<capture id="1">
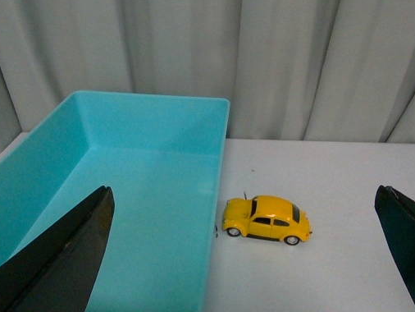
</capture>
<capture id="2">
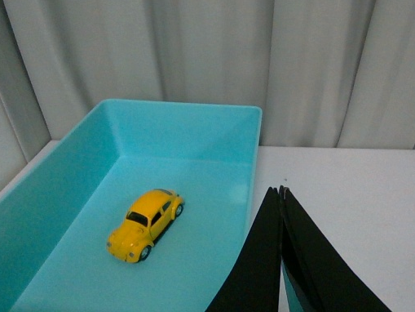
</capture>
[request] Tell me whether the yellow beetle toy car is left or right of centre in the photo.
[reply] left
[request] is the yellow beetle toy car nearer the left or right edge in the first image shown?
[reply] right
